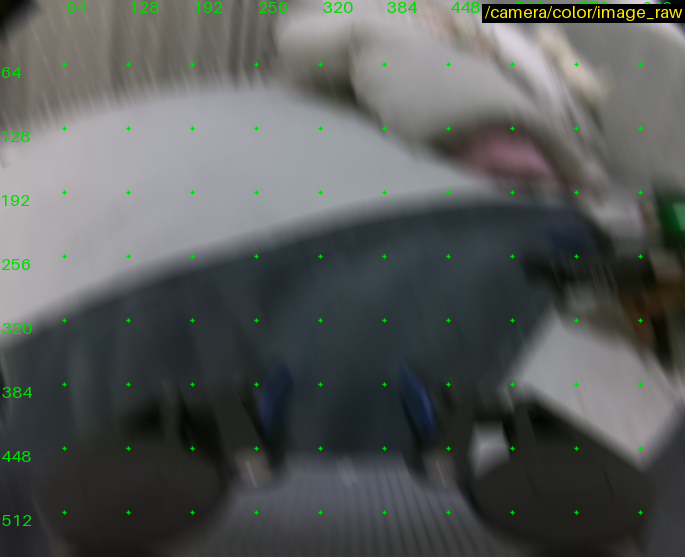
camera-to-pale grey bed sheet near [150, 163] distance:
354 mm.
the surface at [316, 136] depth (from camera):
504 mm.
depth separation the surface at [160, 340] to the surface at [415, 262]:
91 mm.
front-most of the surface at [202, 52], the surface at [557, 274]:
The surface at [557, 274].
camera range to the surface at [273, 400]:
107 mm.
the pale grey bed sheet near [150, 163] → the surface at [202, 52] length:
1835 mm.
